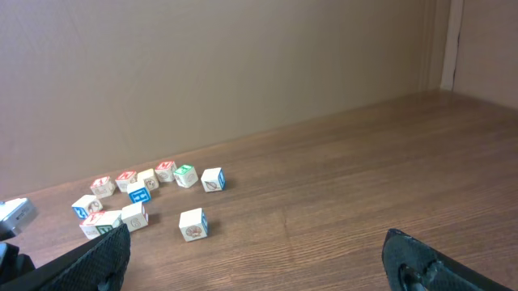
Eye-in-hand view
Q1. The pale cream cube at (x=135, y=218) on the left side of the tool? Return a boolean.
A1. True

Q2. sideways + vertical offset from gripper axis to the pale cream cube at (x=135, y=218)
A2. Left by 18.5 cm, then down by 19.6 cm

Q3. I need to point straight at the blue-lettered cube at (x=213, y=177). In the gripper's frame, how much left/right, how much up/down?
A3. Left by 7.5 cm, then down by 16.4 cm

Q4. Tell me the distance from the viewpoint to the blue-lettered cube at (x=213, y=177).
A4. About 44.4 cm

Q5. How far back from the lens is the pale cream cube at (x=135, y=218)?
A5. About 39.7 cm

